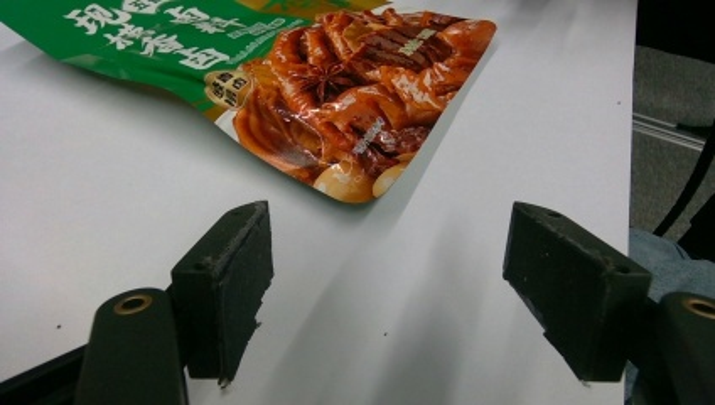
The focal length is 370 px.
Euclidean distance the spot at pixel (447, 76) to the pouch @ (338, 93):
6.3 centimeters.
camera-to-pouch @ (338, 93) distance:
17.3 centimeters.
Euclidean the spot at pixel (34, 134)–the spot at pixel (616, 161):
27.8 centimeters.
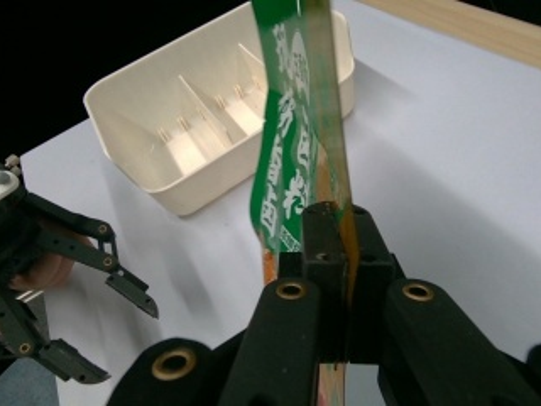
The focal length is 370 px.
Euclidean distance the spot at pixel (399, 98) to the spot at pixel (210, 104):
21.0 centimeters.
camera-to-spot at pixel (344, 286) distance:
7.6 centimeters.
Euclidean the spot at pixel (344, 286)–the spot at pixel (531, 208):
24.9 centimeters.
